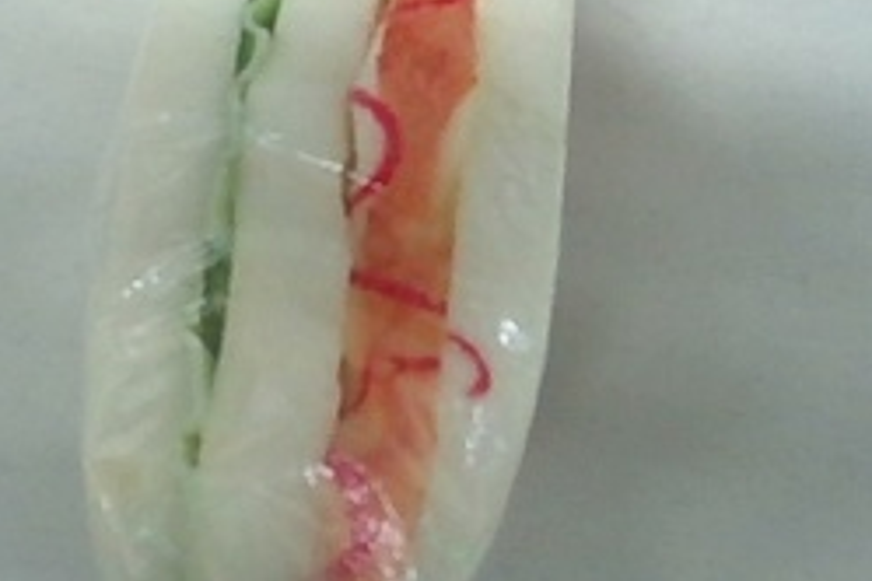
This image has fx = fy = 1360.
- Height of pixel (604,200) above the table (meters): 0.000
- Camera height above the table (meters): 0.230
